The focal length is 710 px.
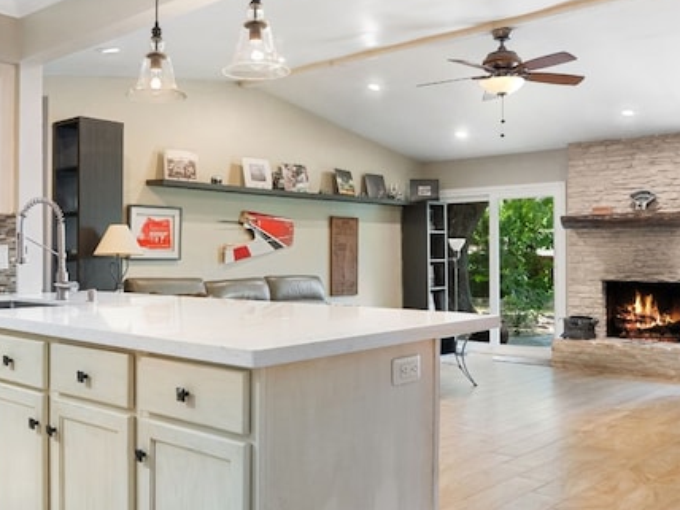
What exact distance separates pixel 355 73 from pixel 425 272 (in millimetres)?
3153

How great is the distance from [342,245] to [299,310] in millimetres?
5897

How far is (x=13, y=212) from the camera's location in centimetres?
394

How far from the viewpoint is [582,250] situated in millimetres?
8255

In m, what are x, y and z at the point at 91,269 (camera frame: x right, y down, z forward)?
(-1.99, 0.11, 5.63)

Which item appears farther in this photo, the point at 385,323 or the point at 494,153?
the point at 494,153

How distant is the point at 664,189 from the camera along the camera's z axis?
7.69m

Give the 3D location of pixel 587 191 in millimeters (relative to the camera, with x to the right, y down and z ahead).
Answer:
(2788, -717, 8186)

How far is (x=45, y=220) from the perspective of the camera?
4.08m

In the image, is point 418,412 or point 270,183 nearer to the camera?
point 418,412

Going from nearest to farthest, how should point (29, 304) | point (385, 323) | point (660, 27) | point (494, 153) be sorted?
1. point (385, 323)
2. point (29, 304)
3. point (660, 27)
4. point (494, 153)

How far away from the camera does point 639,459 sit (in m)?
4.21

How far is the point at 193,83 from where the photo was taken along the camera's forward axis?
22.8 feet

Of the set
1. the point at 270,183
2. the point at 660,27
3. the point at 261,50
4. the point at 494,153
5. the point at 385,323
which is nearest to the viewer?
the point at 385,323

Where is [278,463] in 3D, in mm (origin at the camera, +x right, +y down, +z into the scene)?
(-143, 485, 1654)

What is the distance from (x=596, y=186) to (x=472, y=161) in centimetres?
172

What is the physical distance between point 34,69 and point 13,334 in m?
2.20

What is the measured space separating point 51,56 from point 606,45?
4191mm

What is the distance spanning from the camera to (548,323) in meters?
8.74

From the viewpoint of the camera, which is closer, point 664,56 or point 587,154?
point 664,56

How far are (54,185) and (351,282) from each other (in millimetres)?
3834

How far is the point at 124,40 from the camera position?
201 inches

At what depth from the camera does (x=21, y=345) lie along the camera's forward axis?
7.65 ft
